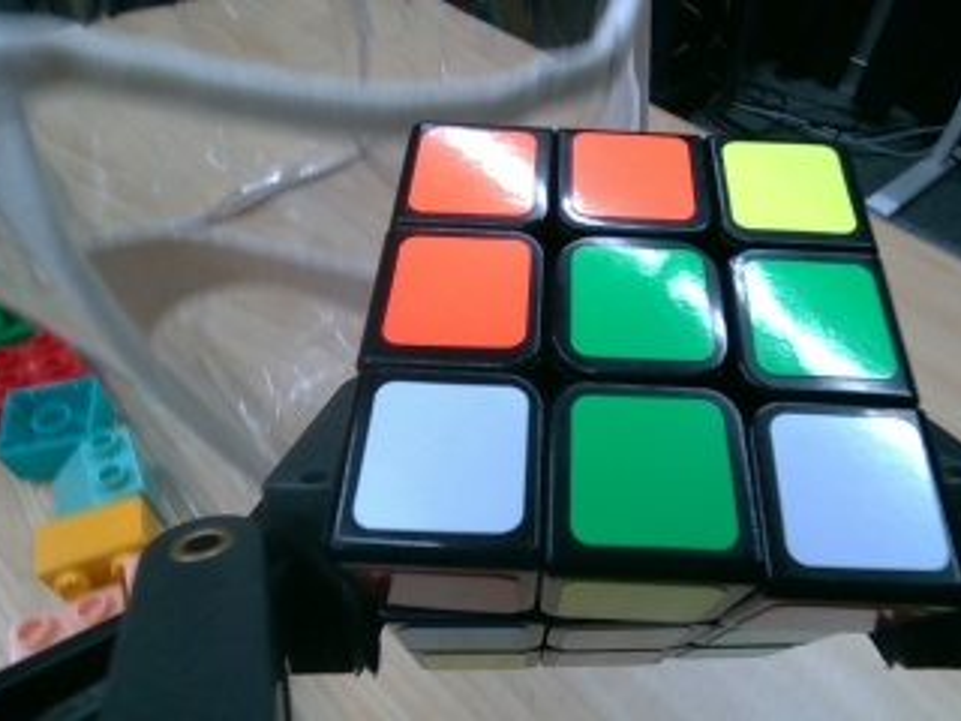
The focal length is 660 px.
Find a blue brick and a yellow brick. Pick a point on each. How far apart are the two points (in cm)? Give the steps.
Blue brick: pixel (58, 413), depth ≈ 26.1 cm
Yellow brick: pixel (85, 545), depth ≈ 21.2 cm
Difference in the image plane ≈ 6.0 cm
Depth difference = 26.1 - 21.2 = 4.9 cm
Distance = √(difference in the image plane² + depth difference²) = √(6.0² + 4.9²) = 7.7 cm
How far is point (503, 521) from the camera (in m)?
0.061
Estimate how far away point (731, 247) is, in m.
0.081
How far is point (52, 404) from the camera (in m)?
0.260
